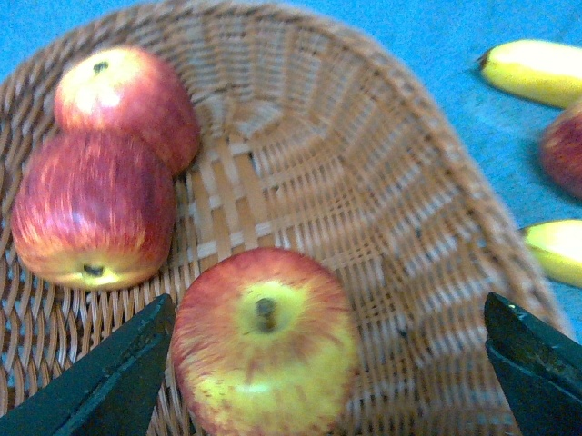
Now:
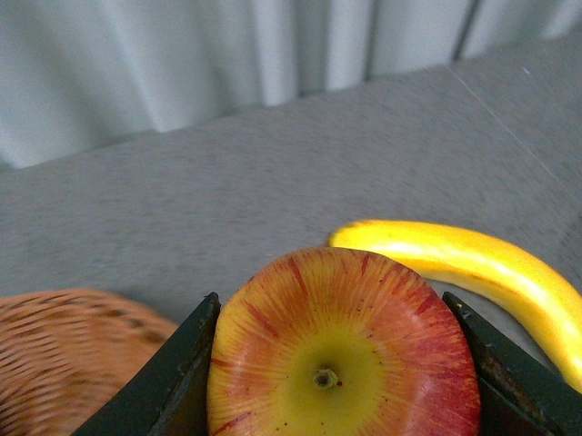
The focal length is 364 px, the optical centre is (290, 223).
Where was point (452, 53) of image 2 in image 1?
out of view
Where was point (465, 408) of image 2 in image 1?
on the gripper
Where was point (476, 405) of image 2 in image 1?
on the gripper
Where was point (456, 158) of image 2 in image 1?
out of view
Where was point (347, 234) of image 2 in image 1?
[509, 49]
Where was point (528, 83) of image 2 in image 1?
out of view
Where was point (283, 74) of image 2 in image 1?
out of view
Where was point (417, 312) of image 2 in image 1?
moved
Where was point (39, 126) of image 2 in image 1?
out of view
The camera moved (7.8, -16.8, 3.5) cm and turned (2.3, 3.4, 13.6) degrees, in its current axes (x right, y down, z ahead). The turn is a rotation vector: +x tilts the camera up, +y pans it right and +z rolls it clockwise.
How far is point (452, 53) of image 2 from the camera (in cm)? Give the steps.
In image 1: out of view, so can't triangulate
Depth by eye ≈ 42.7 cm
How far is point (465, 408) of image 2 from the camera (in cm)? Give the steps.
In image 1: it moves with the camera, so can't triangulate
Depth by eye ≈ 7.1 cm
